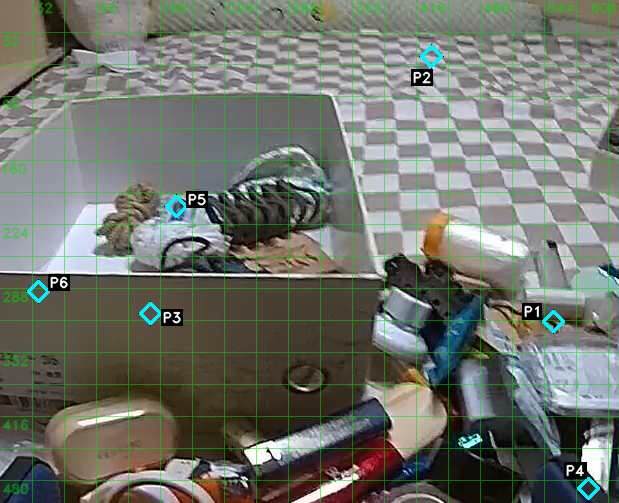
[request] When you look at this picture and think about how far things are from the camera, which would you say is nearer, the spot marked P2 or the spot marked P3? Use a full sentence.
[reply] Between the spot marked P3 and the spot marked P2, the nearer to the camera turns out to be the spot marked P3.
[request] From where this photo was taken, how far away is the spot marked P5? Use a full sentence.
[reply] The depth of the spot marked P5 is 53.0 cm.
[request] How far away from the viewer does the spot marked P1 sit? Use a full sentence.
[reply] From the lens, the spot marked P1 is about 36.5 cm away.
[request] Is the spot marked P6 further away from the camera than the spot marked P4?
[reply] yes
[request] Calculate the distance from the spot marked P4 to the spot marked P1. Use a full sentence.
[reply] Measured in 3D, the distance from the spot marked P4 to the spot marked P1 is 30.2 cm.
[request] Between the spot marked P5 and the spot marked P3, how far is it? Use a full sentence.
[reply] Between the spot marked P3 and the spot marked P5, the distance is 27.8 cm.
